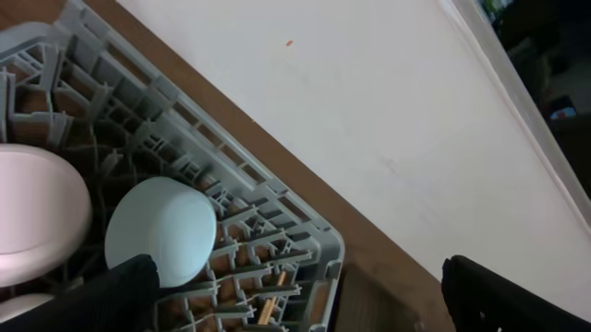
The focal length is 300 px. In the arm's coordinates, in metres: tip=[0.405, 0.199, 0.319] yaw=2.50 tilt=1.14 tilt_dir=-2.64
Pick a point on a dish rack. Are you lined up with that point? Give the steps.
Dish rack: pixel (93, 106)
Going straight down, the gripper lands at: (87, 313)
Error right in the image ≈ -0.063 m
Error up in the image ≈ 0.209 m
Image right, in the arm's axes = (cos(yaw), sin(yaw)) = (cos(2.50), sin(2.50)) = (-0.801, 0.598)
Image up, in the arm's axes = (-sin(yaw), cos(yaw)) = (-0.598, -0.801)
Move = error right · image right + error up · image up = -0.063 · (-0.801, 0.598) + 0.209 · (-0.598, -0.801) = (-0.075, -0.205) m
New position = tip + move = (0.405, 0.199) + (-0.075, -0.205) = (0.330, -0.006) m
Length of the move = √((-0.075)² + (-0.205)²) = 0.218 m
Lined up (within 0.02 m)? 0.218 ≥ 0.02, so no
